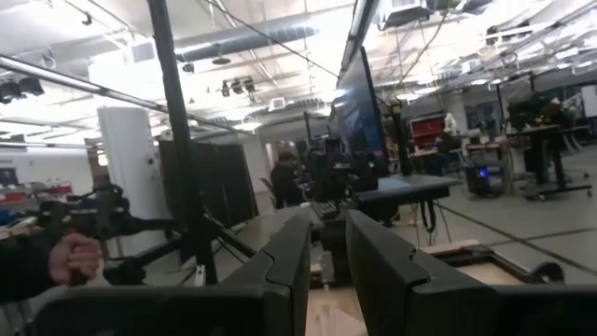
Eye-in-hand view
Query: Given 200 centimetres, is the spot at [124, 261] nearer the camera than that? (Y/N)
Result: Y
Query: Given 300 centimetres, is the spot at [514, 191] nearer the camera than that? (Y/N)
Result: N
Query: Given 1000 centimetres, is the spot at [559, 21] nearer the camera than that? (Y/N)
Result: Y
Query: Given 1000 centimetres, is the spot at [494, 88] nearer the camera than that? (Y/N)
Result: Y
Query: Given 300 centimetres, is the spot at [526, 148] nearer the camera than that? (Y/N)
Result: N
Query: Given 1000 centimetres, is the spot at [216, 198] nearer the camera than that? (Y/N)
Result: Y
